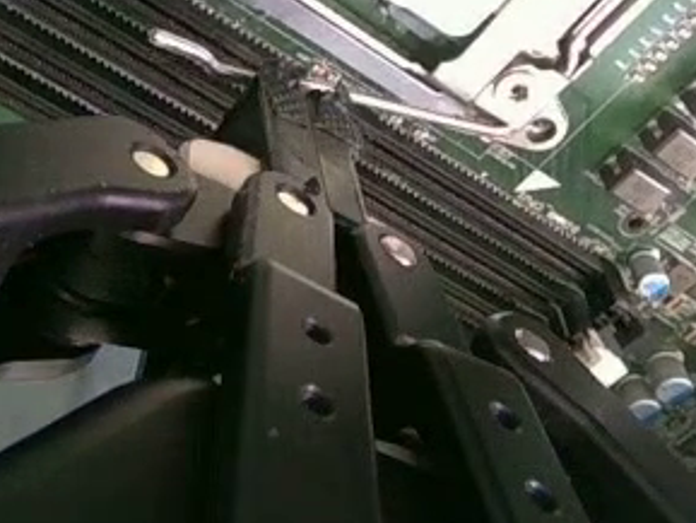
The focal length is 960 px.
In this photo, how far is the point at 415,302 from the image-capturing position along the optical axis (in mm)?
116

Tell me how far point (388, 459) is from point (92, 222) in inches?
1.51

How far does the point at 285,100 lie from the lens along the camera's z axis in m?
0.149

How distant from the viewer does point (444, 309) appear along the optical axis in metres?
0.119

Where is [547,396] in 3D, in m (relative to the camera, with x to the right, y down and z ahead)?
(0.022, 0.015, 0.113)

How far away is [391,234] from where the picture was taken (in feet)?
0.428

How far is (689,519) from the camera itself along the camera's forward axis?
10.3 cm

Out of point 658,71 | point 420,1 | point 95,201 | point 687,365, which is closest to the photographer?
point 95,201

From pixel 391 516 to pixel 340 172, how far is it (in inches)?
2.50

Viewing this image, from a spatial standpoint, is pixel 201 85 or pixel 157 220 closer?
pixel 157 220

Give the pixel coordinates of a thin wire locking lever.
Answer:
(189, 49)

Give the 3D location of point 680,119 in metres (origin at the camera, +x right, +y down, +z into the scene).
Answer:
(0.061, -0.027, 0.186)

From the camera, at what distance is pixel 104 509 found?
7.0 cm

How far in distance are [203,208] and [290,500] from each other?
5.2 cm

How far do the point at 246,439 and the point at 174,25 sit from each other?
10.9cm

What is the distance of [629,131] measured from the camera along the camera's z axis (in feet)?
0.619

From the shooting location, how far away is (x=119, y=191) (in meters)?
0.100

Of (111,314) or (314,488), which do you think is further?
(111,314)
